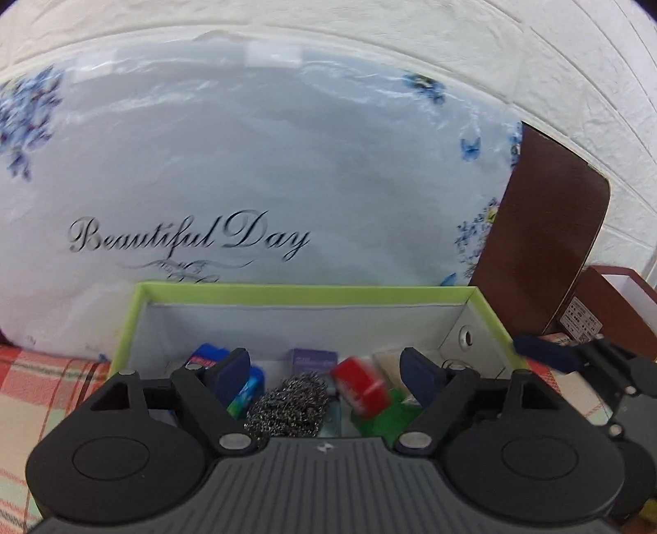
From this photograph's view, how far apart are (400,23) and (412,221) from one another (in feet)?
0.471

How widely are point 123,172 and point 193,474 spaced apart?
0.172 m

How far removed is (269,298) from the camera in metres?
0.220

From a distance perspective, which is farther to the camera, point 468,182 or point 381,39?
point 468,182

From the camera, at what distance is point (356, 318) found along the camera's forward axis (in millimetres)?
247

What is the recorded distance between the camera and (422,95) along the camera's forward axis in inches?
6.22

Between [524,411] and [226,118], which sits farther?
[226,118]

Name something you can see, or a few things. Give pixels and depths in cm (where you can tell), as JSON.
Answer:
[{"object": "brown carton", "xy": [616, 304]}, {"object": "steel scourer", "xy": [288, 405], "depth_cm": 17.9}, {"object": "open green box", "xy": [304, 290], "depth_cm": 22.1}, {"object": "red tape roll", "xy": [361, 388], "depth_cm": 21.8}]

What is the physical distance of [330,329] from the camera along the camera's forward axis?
24.9 cm

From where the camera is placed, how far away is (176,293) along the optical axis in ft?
0.665

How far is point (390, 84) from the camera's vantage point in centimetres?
15.2

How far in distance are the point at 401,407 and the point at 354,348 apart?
0.075m

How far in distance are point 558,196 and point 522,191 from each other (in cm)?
6.1

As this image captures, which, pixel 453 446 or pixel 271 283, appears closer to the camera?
pixel 453 446

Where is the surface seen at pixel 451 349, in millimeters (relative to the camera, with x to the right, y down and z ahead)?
(126, 71, 280)

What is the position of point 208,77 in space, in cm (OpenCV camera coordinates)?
(-6.2, -10.8, 13.0)

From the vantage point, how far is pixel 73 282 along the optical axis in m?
0.180

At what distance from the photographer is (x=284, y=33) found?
140mm
